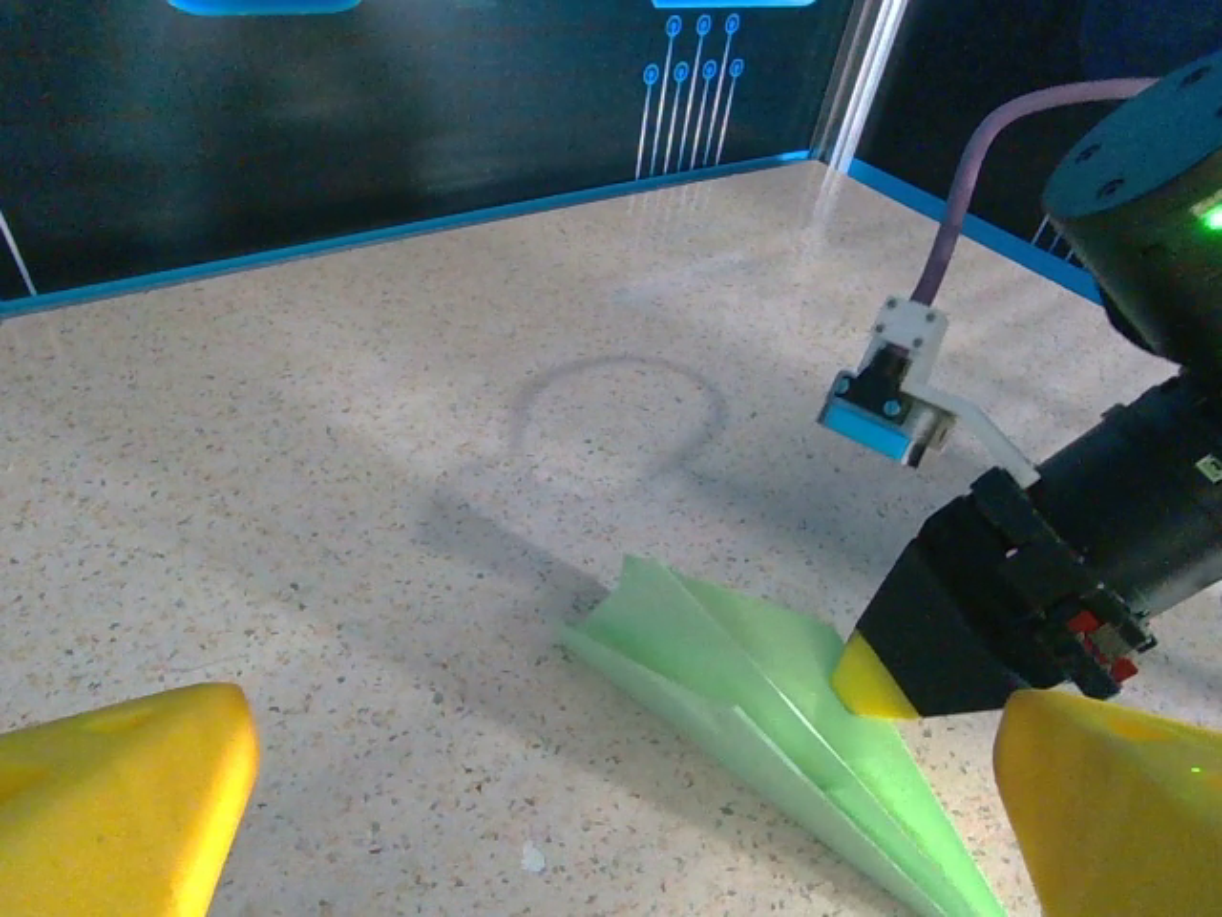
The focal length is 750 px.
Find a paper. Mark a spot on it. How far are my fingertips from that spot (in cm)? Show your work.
Where the fingertips would meet: pixel (621, 730), depth ≈ 9.3 cm
Paper: pixel (732, 667), depth ≈ 28.5 cm
Forward = object depth - fingertip depth = 28.5 - 9.3 = 19.2 cm
Right of the fingertips ≈ 4.5 cm
Down from the fingertips ≈ 4.6 cm
Total distance = √(forward² + right² + down²) = √(19.2² + 4.5² + 4.6²) = 20.2 cm
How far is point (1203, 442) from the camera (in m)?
0.20
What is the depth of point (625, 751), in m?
0.29
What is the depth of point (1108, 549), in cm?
21.2
